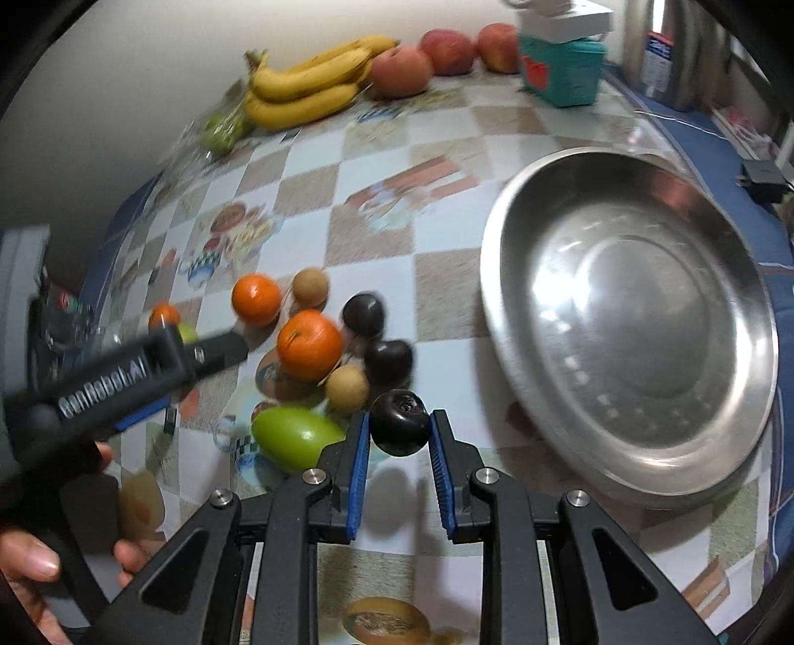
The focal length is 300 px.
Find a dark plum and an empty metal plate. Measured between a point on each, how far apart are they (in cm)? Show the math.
Dark plum: at (400, 429), depth ≈ 10.9 cm
Empty metal plate: at (630, 318), depth ≈ 14.6 cm
Gap in the image plane ≈ 15.1 cm
Depth gap = 14.6 - 10.9 = 3.7 cm
Distance = √(gap in the image plane² + depth gap²) = √(15.1² + 3.7²) = 15.5 cm
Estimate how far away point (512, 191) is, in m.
0.157
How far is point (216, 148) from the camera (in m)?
0.324
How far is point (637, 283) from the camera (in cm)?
15.1
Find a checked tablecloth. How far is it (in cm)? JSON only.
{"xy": [447, 268], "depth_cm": 18.8}
